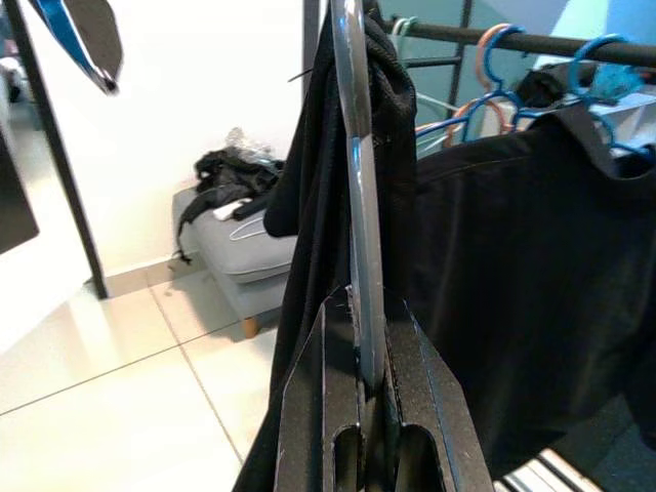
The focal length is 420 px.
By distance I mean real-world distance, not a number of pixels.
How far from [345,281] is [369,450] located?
5.1 centimetres

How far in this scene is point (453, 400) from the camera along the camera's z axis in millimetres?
67

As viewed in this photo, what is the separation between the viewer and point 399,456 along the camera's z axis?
6.5 cm

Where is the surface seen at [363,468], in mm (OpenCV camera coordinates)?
(5, 37, 67)

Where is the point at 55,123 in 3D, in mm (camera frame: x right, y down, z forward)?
(-718, -308, 1082)

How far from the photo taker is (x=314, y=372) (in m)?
0.071

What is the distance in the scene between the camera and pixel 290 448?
61mm

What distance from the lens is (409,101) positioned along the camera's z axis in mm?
110

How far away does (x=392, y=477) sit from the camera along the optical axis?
0.067 metres

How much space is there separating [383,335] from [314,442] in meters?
0.021

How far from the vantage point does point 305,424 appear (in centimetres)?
6.4

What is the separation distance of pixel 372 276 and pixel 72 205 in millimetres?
1358

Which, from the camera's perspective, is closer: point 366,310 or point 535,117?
point 366,310

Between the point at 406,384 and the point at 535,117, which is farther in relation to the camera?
the point at 535,117

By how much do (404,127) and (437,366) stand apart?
0.211 ft

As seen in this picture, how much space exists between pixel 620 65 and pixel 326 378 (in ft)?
1.234

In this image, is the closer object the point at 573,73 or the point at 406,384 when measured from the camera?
the point at 406,384

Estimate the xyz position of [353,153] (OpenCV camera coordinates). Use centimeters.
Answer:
(0.4, -1.4, 6.8)

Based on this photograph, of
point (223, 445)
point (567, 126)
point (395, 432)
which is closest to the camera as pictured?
point (395, 432)

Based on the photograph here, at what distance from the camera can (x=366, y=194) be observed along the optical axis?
6.9cm

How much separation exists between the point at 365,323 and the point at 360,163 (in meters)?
0.028

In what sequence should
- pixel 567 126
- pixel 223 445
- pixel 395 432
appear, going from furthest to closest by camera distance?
pixel 223 445
pixel 567 126
pixel 395 432

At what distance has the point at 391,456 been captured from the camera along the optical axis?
6.7 centimetres
